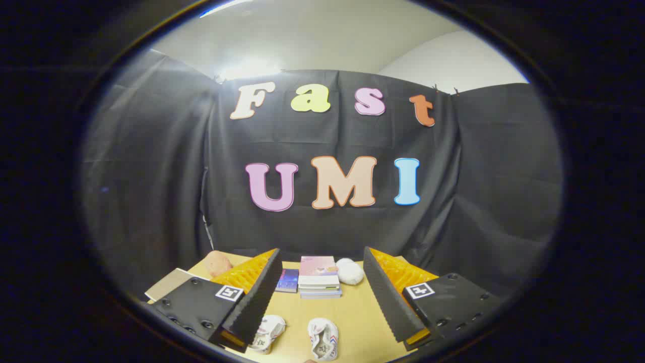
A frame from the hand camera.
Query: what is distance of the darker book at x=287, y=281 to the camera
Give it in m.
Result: 0.590 m
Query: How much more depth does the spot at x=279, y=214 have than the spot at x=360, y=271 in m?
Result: 0.311 m
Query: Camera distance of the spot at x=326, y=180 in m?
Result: 0.903 m
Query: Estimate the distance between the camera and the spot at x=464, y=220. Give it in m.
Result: 0.772 m
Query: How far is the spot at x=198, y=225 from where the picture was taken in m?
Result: 0.819 m
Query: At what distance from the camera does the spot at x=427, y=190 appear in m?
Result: 0.902 m
